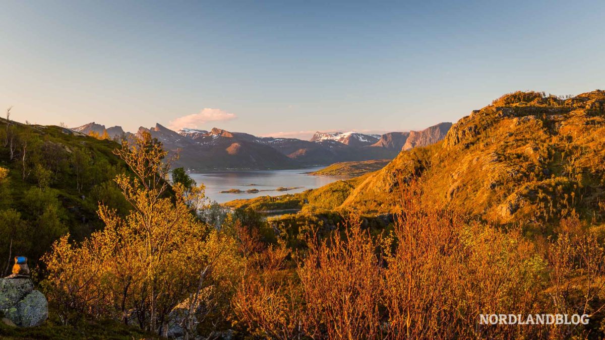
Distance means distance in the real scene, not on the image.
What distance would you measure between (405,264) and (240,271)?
2316 cm

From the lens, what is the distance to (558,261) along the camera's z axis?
20.4 meters

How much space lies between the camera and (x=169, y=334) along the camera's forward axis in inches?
1235

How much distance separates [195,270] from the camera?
86.5ft

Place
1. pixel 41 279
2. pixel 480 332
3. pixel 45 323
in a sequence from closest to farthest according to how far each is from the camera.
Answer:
pixel 480 332
pixel 45 323
pixel 41 279

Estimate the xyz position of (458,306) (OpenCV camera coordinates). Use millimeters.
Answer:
(7057, 6177, 12805)

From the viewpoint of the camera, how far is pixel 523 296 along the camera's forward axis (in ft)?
49.3

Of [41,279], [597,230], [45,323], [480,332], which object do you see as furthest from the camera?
[597,230]

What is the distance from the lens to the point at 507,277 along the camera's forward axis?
13594mm

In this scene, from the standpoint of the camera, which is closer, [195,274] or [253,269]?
[195,274]

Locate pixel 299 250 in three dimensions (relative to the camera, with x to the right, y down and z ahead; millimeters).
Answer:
(-818, 20009, 70438)

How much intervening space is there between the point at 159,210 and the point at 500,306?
27.0 m

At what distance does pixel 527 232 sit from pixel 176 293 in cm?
9229

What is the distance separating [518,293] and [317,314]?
13.5 metres

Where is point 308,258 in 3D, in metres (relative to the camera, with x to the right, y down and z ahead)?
(0.26, 3.98, 12.67)

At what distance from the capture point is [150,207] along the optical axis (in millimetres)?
25438

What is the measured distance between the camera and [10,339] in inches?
734

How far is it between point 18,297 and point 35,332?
14.0 ft

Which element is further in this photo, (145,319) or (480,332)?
(145,319)

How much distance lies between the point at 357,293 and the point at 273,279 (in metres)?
36.1

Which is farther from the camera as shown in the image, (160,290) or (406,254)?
(160,290)

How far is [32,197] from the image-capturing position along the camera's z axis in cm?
6862

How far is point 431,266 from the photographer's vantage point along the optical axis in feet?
33.0
